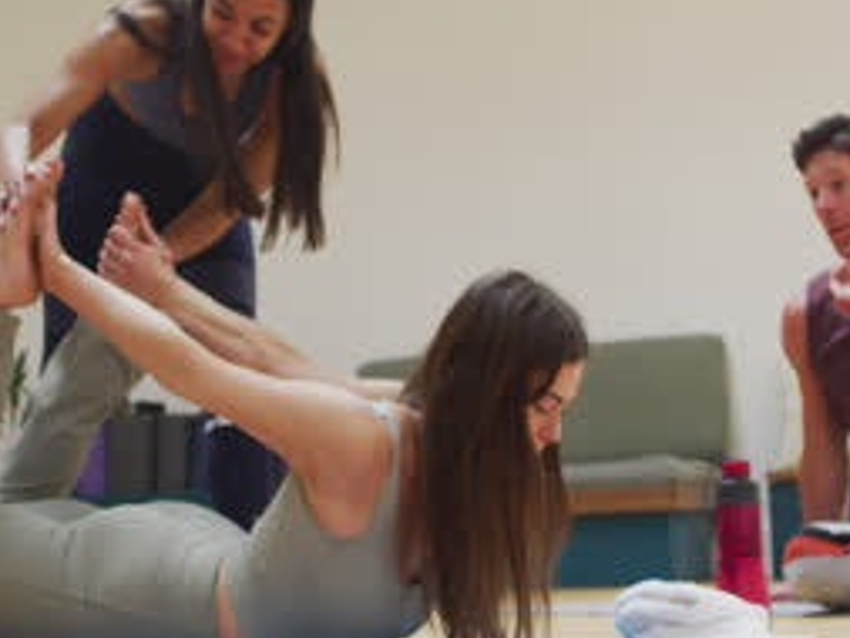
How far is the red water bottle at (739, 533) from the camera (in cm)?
258.4
